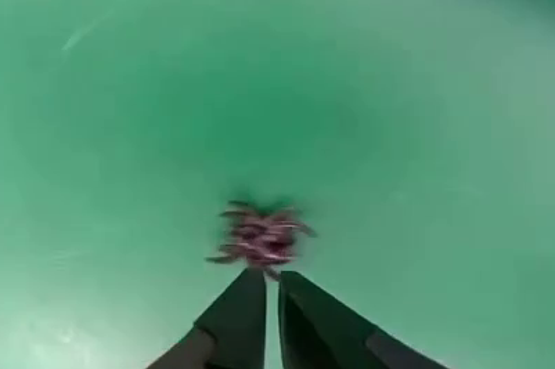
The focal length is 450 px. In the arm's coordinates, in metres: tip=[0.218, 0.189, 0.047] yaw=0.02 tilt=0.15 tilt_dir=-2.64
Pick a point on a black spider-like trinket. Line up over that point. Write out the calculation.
Black spider-like trinket: at (260, 235)
Spot straight below the gripper: (280, 217)
Offset right in the picture ~ -0.006 m
Offset up in the picture ~ -0.007 m
Picture right, in the arm's axes = (cos(yaw), sin(yaw)) = (cos(0.02), sin(0.02)) = (1.000, 0.020)
Picture up, in the arm's axes = (-sin(yaw), cos(yaw)) = (-0.020, 1.000)
Move = offset right * picture right + offset up * picture up = -0.006 * (1.000, 0.020) + (-0.007) * (-0.020, 1.000) = (-0.006, -0.007) m
New position = tip + move = (0.218, 0.189) + (-0.006, -0.007) = (0.212, 0.182) m
Length of the move = sqrt((-0.006)**2 + (-0.007)**2) = 0.009 m
Lined up before moving (within 0.02 m)? 0.009 < 0.02, so yes
